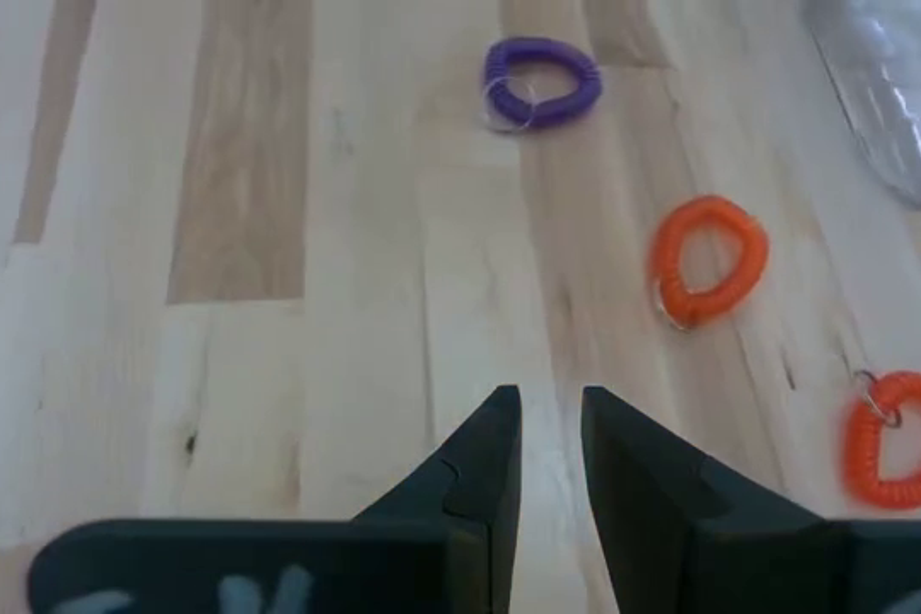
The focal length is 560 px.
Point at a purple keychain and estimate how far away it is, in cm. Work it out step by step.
Location: (517, 50)
Opposite edges: (485, 83), (601, 83)
Apparent size = 601 − 485 = 116 px
Real size ≈ 5.3 cm
Distance from the camera = focal length × real size / apparent size = 560 × 5.3 / 116 = 25.6 cm
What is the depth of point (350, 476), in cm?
17.5
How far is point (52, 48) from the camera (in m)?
0.223
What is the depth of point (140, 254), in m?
0.194
